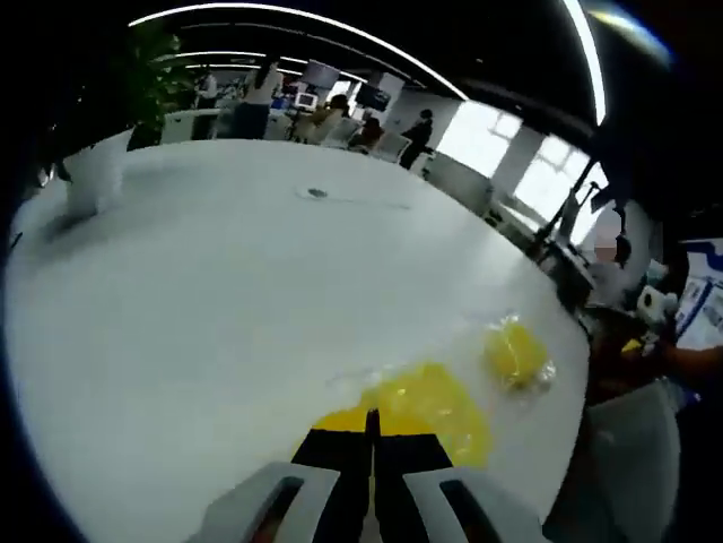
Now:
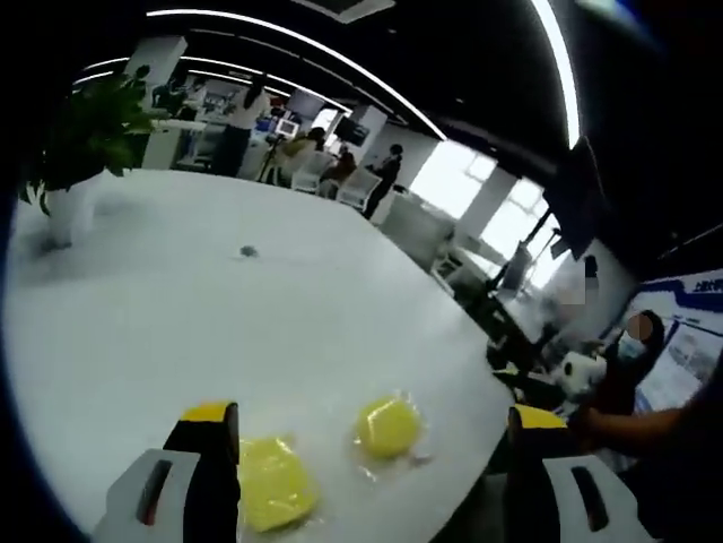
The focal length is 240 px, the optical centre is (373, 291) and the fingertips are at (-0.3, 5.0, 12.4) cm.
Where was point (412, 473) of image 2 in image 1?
[543, 397]
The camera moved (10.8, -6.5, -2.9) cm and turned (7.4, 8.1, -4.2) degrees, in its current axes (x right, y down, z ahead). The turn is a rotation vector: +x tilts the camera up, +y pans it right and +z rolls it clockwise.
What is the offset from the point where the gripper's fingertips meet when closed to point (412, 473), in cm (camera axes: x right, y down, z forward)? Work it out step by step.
Same point in image 1: (543, 397)
Lens distortion: too large to triangulate
Estimated depth ≈ 25.2 cm
Right of the camera ≈ 5.3 cm
Down from the camera ≈ 24.6 cm
From the fingertips = (right, down, depth) - fingertips = (5.3, 24.6, 25.2) - (-0.3, 5.0, 12.4) = (5.6, 19.6, 12.8) cm
Between the fingers? no
